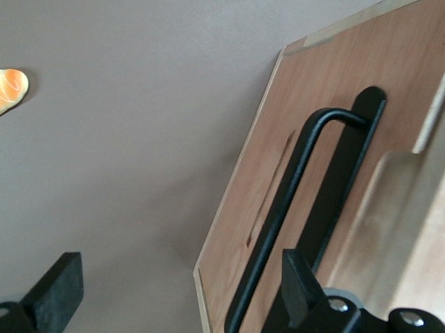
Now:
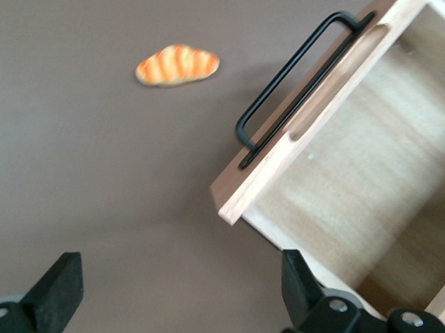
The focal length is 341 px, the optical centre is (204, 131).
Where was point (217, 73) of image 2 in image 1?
[33, 89]
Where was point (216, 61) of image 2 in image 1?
[20, 76]
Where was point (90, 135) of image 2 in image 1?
out of view
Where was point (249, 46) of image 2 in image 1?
[60, 40]
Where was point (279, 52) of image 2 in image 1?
[103, 35]
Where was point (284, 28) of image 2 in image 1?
out of view
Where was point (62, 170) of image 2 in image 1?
out of view
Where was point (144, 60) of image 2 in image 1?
out of view
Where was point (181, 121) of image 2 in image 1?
[8, 170]
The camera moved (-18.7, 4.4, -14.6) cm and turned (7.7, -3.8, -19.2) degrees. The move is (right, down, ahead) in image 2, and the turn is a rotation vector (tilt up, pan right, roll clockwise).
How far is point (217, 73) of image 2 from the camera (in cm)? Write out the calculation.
In image 1: (33, 89)
Lens distortion: small
Corrected for the turn = (33, 89) rotated by (-7.7, 3.8, 19.2) degrees = (77, 87)
Shift in x = 77 - 217 = -140 px
Pixels from centre = 77 - 204 = -127 px
Depth = (focal length × move right - pixels from centre × move ahead) / shift = (341 × (-18.7) - (-127) × (-14.6)) / (-140) = (-6376.7 - 1854.2) / (-140) = -8230.9 / (-140) = 58.8 cm
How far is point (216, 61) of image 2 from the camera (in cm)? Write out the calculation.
In image 1: (20, 76)
Lens distortion: small
Corrected for the turn = (20, 76) rotated by (-7.7, 3.8, 19.2) degrees = (71, 72)
Shift in x = 71 - 216 = -145 px
Pixels from centre = 71 - 204 = -133 px
Depth = (focal length × move right - pixels from centre × move ahead) / shift = (341 × (-18.7) - (-133) × (-14.6)) / (-145) = (-6376.7 - 1941.8) / (-145) = -8318.5 / (-145) = 57.4 cm
